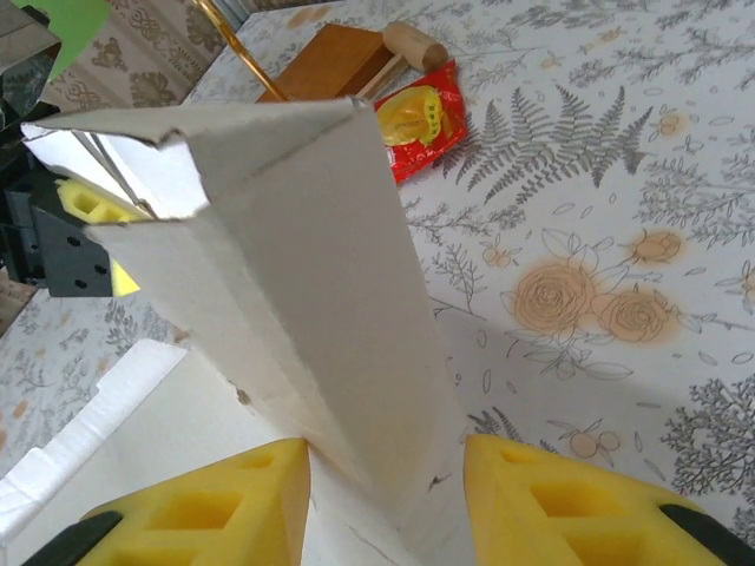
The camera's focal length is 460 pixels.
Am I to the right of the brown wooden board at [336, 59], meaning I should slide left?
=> yes
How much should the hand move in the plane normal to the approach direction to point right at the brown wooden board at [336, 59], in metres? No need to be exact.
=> 0.04 left and 0.08 up
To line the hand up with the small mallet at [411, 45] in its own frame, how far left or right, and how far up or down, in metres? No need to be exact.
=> 0.03 right and 0.09 up
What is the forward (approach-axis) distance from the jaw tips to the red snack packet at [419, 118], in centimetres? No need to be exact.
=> 31
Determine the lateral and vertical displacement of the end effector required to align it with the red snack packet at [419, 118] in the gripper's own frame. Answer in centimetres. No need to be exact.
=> 3 right and 4 up
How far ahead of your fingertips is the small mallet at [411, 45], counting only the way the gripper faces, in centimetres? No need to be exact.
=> 37
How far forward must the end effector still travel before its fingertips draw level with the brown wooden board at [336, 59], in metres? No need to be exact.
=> 0.44
